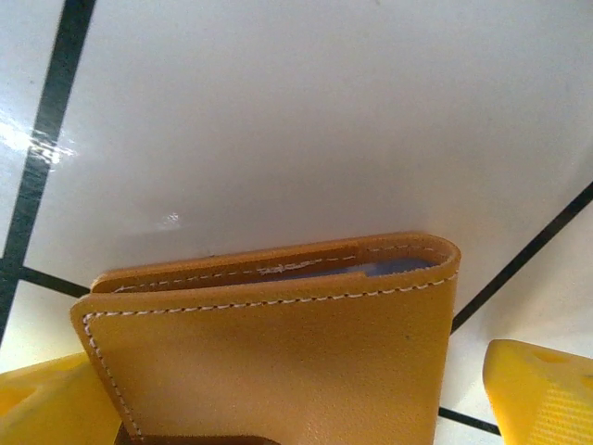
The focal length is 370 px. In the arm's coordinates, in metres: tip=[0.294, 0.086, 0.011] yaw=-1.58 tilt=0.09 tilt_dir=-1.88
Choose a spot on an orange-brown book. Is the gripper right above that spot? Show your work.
Orange-brown book: at (278, 352)
Where the gripper would land: (304, 361)
Offset right in the image ≈ -0.006 m
Offset up in the image ≈ 0.017 m
Image right, in the arm's axes = (cos(yaw), sin(yaw)) = (cos(-1.58), sin(-1.58)) = (-0.009, -1.000)
Image up, in the arm's axes = (-sin(yaw), cos(yaw)) = (1.000, -0.009)
Move = offset right × image right + offset up × image up = -0.006 × (-0.009, -1.000) + 0.017 × (1.000, -0.009) = (0.017, 0.006) m
Goal = tip + move = (0.294, 0.086) + (0.017, 0.006) = (0.311, 0.092) m
Length of the move = √(0.017² + 0.006²) = 0.018 m
Lined up (within 0.02 m)? 0.018 < 0.02, so yes
